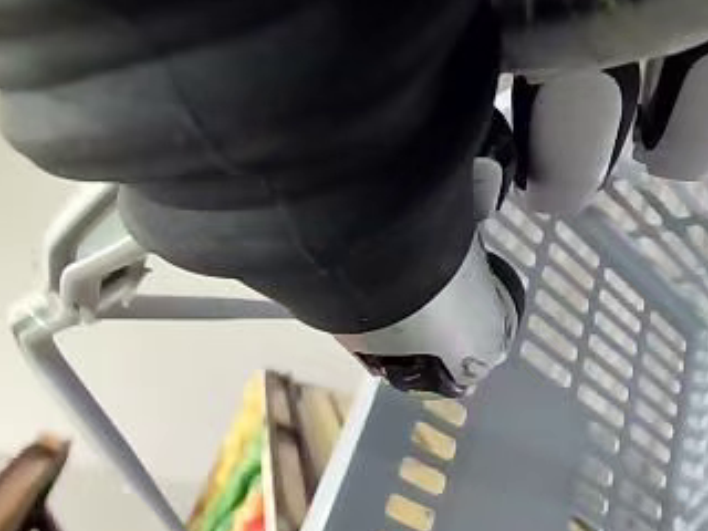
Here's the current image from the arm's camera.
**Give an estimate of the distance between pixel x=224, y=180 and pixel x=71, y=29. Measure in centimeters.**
That's roughly 1.9 centimeters.

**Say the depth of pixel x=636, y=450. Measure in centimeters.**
Looks like 29.0 centimeters.

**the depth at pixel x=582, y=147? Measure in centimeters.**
Somewhere near 10.6 centimeters.

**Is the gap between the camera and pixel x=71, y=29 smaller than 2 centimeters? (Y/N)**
N.

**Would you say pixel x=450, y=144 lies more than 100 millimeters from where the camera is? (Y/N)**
N.

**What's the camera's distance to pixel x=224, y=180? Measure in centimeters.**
The camera is 6.7 centimeters from pixel x=224, y=180.

